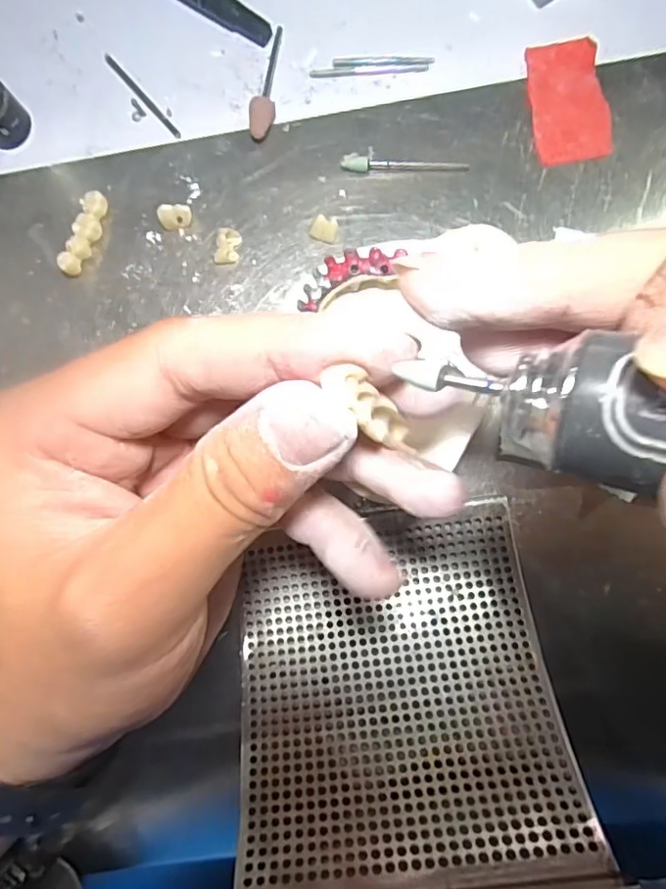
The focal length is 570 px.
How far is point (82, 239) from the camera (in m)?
0.211
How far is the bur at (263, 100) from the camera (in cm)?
21.3
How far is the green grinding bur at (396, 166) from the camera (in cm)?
21.0
